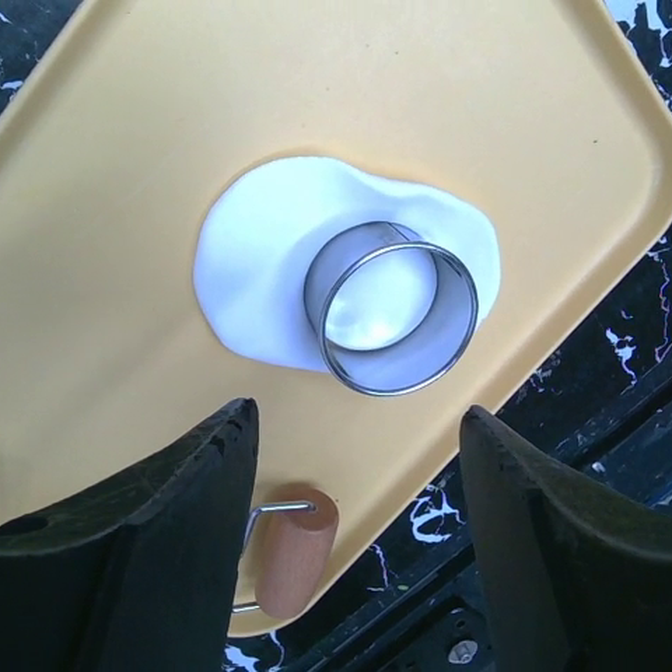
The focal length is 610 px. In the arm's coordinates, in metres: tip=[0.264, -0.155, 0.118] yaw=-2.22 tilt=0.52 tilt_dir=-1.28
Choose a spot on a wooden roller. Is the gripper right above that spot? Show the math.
Wooden roller: at (300, 535)
Going straight down, the gripper lands at: (279, 284)
Error right in the picture ≈ -0.002 m
Error up in the picture ≈ -0.103 m
Picture right, in the arm's axes = (cos(yaw), sin(yaw)) = (cos(-2.22), sin(-2.22)) = (-0.605, -0.797)
Picture up, in the arm's axes = (-sin(yaw), cos(yaw)) = (0.797, -0.605)
Move = error right * picture right + error up * picture up = -0.002 * (-0.605, -0.797) + (-0.103) * (0.797, -0.605) = (-0.081, 0.064) m
Goal = tip + move = (0.264, -0.155) + (-0.081, 0.064) = (0.183, -0.091) m
Length of the move = sqrt((-0.081)^2 + 0.064^2) = 0.103 m
Lined up (within 0.02 m)? 0.103 >= 0.02, so no
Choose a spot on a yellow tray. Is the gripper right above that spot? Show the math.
Yellow tray: at (28, 363)
Going straight down, the gripper lands at: (279, 284)
Error right in the picture ≈ -0.091 m
Error up in the picture ≈ -0.021 m
Picture right, in the arm's axes = (cos(yaw), sin(yaw)) = (cos(-2.22), sin(-2.22)) = (-0.605, -0.797)
Picture up, in the arm's axes = (-sin(yaw), cos(yaw)) = (0.797, -0.605)
Move = error right * picture right + error up * picture up = -0.091 * (-0.605, -0.797) + (-0.021) * (0.797, -0.605) = (0.038, 0.085) m
Goal = tip + move = (0.264, -0.155) + (0.038, 0.085) = (0.302, -0.070) m
Length of the move = sqrt(0.038^2 + 0.085^2) = 0.093 m
Lined up (within 0.02 m)? 0.093 >= 0.02, so no
